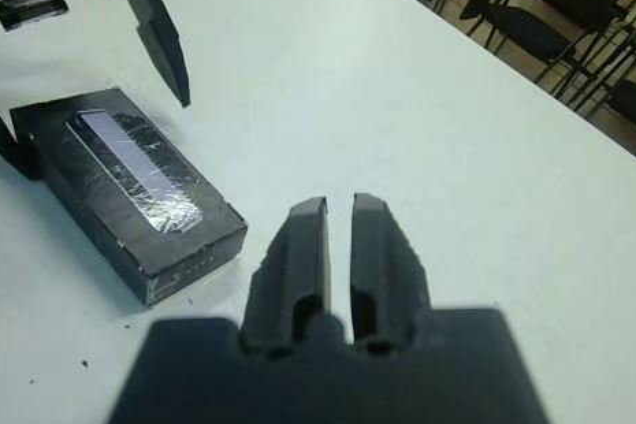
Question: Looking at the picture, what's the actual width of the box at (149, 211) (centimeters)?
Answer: Close to 5.9 cm.

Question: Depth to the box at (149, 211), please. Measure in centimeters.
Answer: I'd say 18.7 cm.

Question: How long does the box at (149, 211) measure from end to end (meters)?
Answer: I'd guess 0.119 m.

